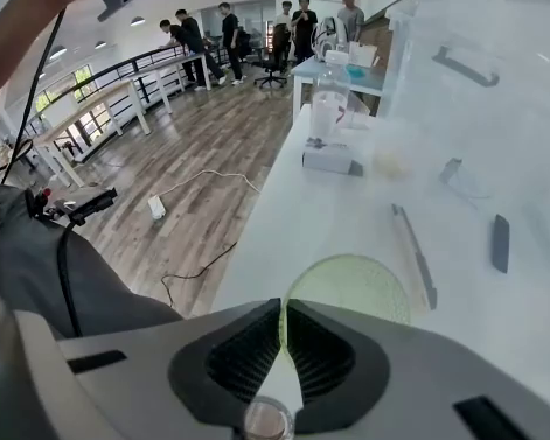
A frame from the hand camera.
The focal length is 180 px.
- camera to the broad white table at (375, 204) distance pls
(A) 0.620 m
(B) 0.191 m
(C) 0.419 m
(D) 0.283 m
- D
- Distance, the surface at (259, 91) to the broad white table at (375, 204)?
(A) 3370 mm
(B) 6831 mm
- A
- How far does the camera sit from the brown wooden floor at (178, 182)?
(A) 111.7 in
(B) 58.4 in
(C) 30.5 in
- B
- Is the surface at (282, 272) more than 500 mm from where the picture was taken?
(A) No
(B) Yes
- A
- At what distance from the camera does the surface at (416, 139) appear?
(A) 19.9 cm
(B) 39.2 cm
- B
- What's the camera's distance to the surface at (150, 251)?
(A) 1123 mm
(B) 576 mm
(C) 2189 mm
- A
